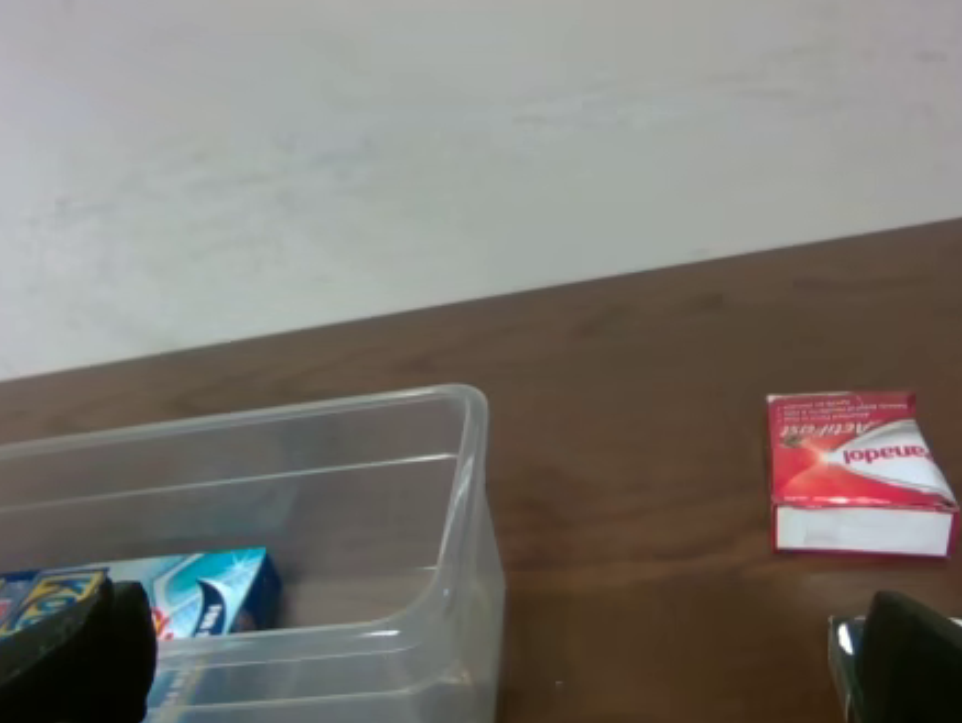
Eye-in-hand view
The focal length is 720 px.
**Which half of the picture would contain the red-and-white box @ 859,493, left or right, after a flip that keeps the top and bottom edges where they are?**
Left.

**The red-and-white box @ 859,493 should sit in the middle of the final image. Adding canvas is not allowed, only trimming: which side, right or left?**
Left.

